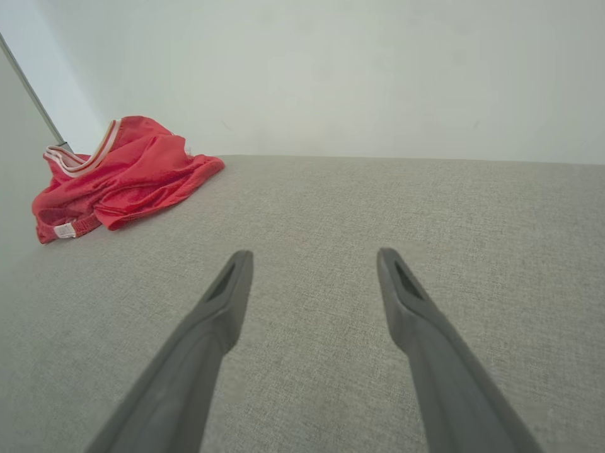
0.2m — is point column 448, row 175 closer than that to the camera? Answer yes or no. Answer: No
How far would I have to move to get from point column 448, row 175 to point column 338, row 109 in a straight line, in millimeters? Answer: ~345mm
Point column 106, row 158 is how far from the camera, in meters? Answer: ~0.437m
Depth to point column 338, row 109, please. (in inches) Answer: ~24.4in
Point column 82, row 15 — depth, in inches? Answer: ~33.8in
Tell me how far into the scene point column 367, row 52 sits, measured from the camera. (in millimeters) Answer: ~541mm
